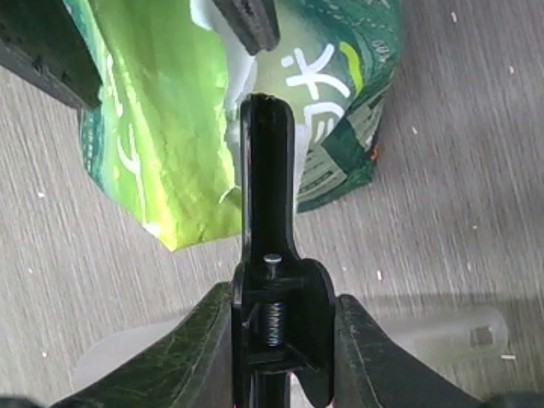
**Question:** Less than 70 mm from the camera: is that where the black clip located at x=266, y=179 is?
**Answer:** No

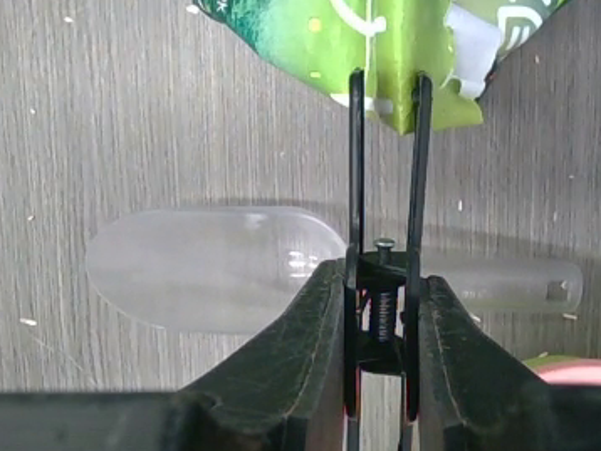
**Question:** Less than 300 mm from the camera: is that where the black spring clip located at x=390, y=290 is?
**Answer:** Yes

